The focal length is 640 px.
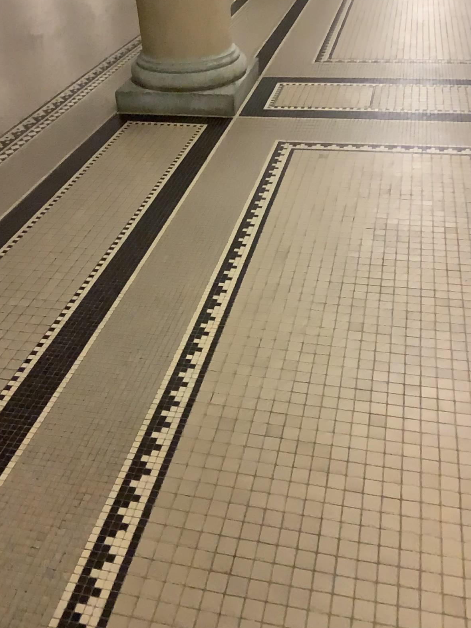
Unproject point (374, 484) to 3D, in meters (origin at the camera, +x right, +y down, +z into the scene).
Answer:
(0.34, 0.42, 1.57)

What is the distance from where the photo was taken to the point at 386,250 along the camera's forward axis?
2.42 metres

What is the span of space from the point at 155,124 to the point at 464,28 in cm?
279

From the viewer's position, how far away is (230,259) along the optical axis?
7.98 feet

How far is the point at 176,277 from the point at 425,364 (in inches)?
37.3

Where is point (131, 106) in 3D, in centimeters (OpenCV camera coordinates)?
(-62, -123, 373)

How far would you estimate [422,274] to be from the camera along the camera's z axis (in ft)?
7.48

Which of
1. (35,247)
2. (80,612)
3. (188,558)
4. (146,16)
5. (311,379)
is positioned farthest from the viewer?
(146,16)

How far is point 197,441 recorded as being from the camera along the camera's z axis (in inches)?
67.4

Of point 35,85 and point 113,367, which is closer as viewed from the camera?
point 113,367

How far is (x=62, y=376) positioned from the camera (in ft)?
6.38

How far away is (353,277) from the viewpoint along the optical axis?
2290 mm

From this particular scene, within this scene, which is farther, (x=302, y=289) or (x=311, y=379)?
(x=302, y=289)

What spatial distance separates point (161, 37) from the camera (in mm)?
3556

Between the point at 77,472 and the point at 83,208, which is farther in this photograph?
the point at 83,208

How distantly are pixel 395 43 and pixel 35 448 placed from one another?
417cm

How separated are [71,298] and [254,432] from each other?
933mm

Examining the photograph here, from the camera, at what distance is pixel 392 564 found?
1.40 metres

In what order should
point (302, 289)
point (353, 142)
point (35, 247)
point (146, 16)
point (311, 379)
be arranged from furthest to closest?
point (146, 16) > point (353, 142) > point (35, 247) > point (302, 289) > point (311, 379)

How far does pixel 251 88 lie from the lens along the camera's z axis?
4005 mm

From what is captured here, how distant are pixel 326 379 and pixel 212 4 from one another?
2.54 metres

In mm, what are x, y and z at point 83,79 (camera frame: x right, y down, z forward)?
(-1104, -1705, 4576)

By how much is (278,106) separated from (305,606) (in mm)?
3032
